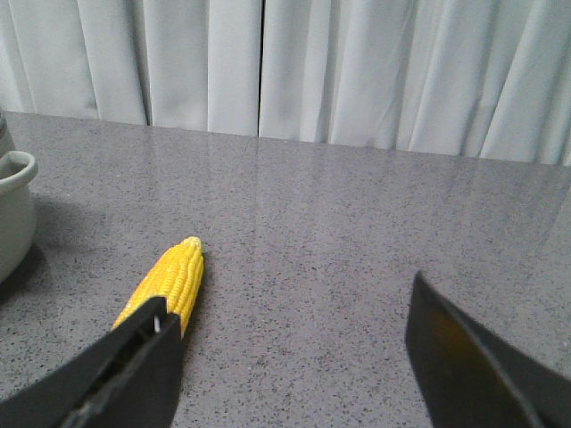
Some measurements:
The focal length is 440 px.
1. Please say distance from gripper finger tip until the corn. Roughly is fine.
269 millimeters
